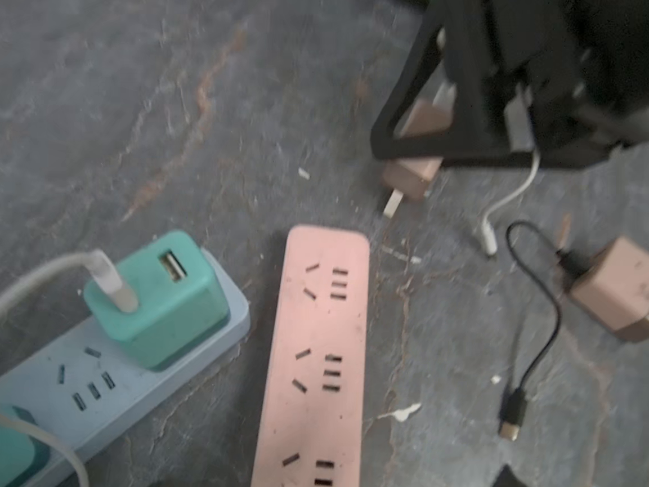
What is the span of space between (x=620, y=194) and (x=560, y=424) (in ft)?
0.556

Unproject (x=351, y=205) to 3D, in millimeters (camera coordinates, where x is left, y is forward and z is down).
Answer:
(-18, 246, -22)

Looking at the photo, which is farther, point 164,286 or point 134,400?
point 134,400

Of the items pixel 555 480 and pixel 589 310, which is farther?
pixel 589 310

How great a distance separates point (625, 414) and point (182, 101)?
0.328 metres

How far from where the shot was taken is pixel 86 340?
16.7 cm

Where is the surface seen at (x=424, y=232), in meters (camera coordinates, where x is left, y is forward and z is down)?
(-0.064, 0.242, -0.006)

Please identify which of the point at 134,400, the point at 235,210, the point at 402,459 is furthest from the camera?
the point at 235,210

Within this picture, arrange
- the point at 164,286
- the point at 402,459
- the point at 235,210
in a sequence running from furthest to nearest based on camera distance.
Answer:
1. the point at 235,210
2. the point at 402,459
3. the point at 164,286

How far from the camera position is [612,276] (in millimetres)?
210

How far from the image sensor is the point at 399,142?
0.193 metres

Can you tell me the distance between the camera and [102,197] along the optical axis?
0.764ft

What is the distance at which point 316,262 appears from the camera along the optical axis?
0.639 ft

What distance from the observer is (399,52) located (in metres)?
0.318

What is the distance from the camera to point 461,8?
0.149m

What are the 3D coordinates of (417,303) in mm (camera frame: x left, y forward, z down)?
(-55, 219, 33)

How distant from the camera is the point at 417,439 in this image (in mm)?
185

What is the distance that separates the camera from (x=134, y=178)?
241 millimetres

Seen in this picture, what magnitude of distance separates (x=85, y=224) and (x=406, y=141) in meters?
0.184

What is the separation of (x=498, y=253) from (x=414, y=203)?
0.201 feet

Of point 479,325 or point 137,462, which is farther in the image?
point 479,325

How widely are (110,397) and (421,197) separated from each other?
0.201 m

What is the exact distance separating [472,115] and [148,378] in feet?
0.545
